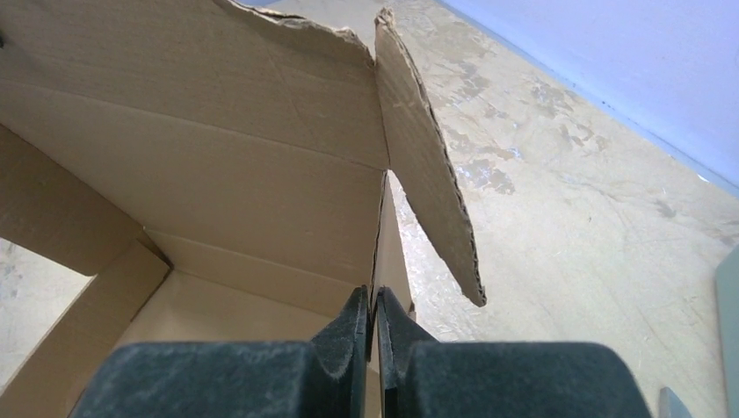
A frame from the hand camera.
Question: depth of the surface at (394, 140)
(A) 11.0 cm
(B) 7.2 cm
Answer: A

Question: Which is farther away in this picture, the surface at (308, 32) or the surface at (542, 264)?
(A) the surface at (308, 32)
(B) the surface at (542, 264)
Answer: B

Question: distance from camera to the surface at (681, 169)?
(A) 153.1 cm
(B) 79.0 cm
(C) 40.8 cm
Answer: C

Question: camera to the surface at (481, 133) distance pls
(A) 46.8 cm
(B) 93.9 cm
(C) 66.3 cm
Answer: A

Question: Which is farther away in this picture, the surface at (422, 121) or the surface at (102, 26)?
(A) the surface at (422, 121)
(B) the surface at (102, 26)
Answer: B

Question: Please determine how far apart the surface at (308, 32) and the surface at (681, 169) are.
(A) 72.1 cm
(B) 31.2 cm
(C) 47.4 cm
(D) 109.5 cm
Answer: C

